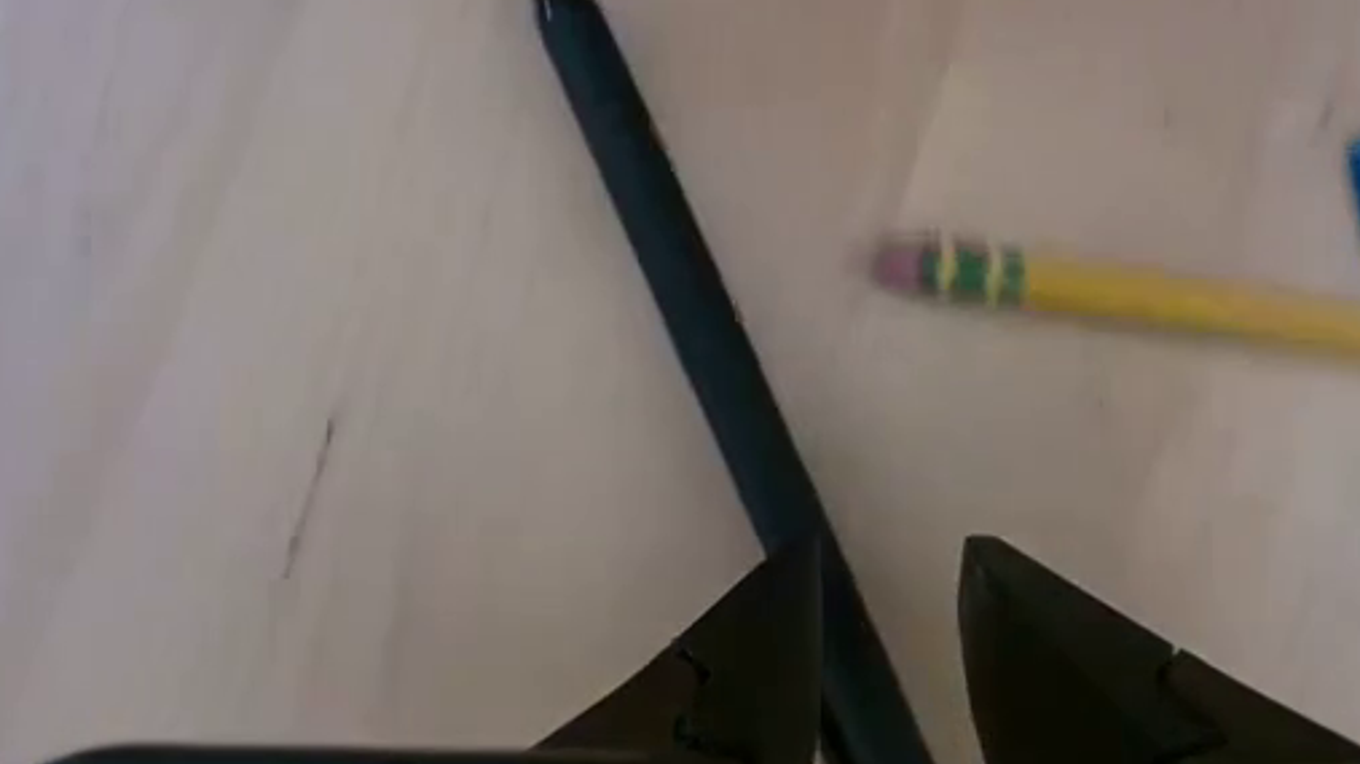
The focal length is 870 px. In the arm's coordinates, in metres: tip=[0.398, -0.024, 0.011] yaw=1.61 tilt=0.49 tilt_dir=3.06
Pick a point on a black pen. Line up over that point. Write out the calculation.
Black pen: at (875, 749)
Where the gripper would land: (851, 575)
Gap right in the picture ~ 0.002 m
Gap up in the picture ~ -0.022 m
Picture right, in the arm's axes = (cos(yaw), sin(yaw)) = (cos(1.61), sin(1.61)) = (-0.039, 0.999)
Picture up, in the arm's axes = (-sin(yaw), cos(yaw)) = (-0.999, -0.039)
Move = gap right * picture right + gap up * picture up = 0.002 * (-0.039, 0.999) + (-0.022) * (-0.999, -0.039) = (0.022, 0.003) m
Goal = tip + move = (0.398, -0.024) + (0.022, 0.003) = (0.420, -0.021) m
Distance to move = sqrt(0.022**2 + 0.003**2) = 0.022 m
Lined up already (within 0.02 m)? 0.022 >= 0.02, so no
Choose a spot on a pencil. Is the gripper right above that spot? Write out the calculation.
Pencil: at (967, 272)
Where the gripper would land: (851, 575)
Gap right in the picture ~ 0.016 m
Gap up in the picture ~ 0.043 m
Picture right, in the arm's axes = (cos(yaw), sin(yaw)) = (cos(1.61), sin(1.61)) = (-0.039, 0.999)
Picture up, in the arm's axes = (-sin(yaw), cos(yaw)) = (-0.999, -0.039)
Move = gap right * picture right + gap up * picture up = 0.016 * (-0.039, 0.999) + 0.043 * (-0.999, -0.039) = (-0.044, 0.014) m
Goal = tip + move = (0.398, -0.024) + (-0.044, 0.014) = (0.354, -0.010) m
Distance to move = sqrt((-0.044)**2 + 0.014**2) = 0.046 m
Lined up (within 0.02 m)? 0.046 >= 0.02, so no
